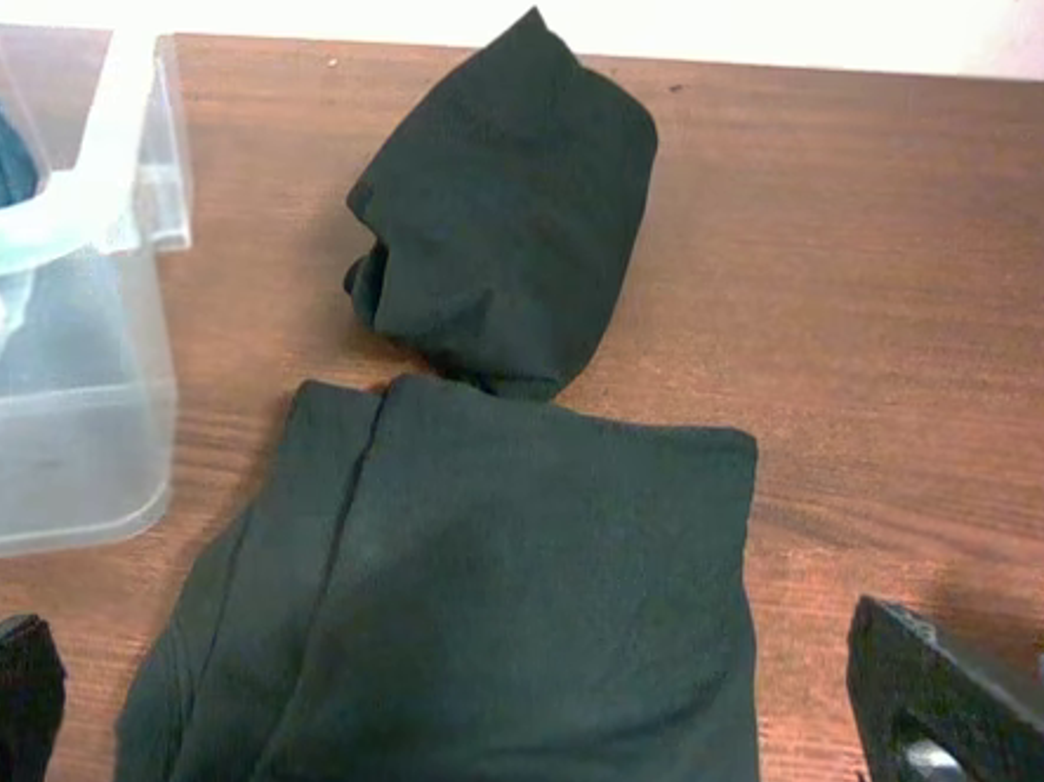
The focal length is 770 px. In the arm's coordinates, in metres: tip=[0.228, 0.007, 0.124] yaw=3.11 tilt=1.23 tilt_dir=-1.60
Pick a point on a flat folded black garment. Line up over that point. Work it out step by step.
Flat folded black garment: pixel (477, 592)
Where the gripper would land: below the image
Gap right in the image ~ 0.018 m
Gap up in the image ~ 0.076 m
Image right, in the arm's axes = (cos(yaw), sin(yaw)) = (cos(3.11), sin(3.11)) = (-1.000, 0.032)
Image up, in the arm's axes = (-sin(yaw), cos(yaw)) = (-0.032, -1.000)
Move = gap right * image right + gap up * image up = 0.018 * (-1.000, 0.032) + 0.076 * (-0.032, -1.000) = (-0.020, -0.075) m
New position = tip + move = (0.228, 0.007) + (-0.020, -0.075) = (0.208, -0.068) m
Length of the move = sqrt((-0.020)**2 + (-0.075)**2) = 0.078 m
Lined up before moving (within 0.02 m)? 0.078 >= 0.02, so no
